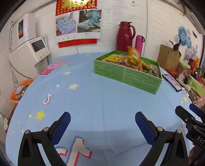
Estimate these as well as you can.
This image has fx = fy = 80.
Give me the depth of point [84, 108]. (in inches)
8.4 in
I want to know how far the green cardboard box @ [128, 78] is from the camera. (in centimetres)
27.6 cm
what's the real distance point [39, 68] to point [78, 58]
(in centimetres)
37.5 cm
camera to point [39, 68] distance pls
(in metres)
0.516 m
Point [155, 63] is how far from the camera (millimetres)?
346 mm
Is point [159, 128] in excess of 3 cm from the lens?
yes
